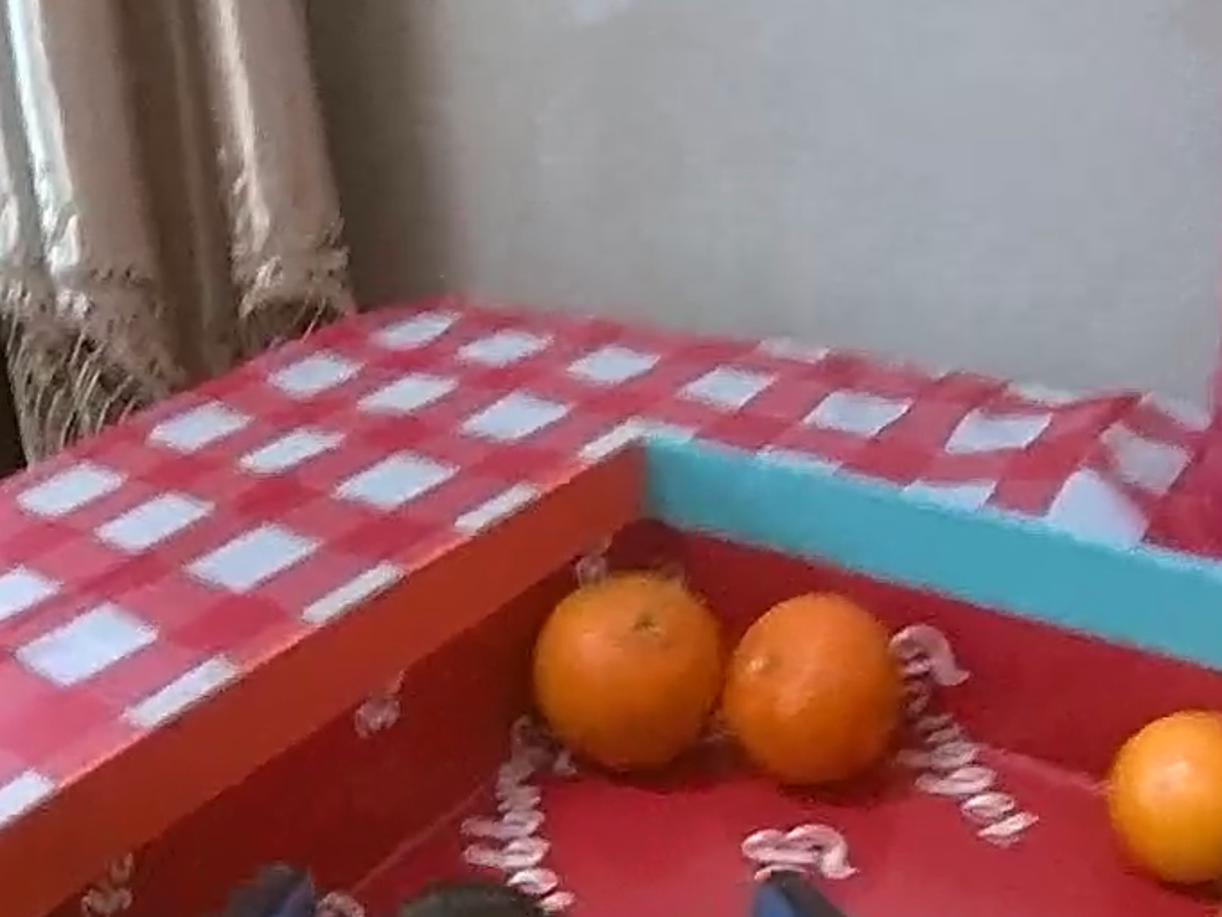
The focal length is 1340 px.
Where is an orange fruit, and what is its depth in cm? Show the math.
Position in the image: (814, 671)
Edge pixels: (812, 594), (812, 786)
Apparent size = 786 - 594 = 192 px
Actual size ~ 4.0 cm
Distance from the camera = focal length * actual size / apparent size = 1340 * 4.0 / 192 = 27.9 cm
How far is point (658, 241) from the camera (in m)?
0.603
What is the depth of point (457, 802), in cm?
28.9
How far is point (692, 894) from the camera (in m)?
0.258
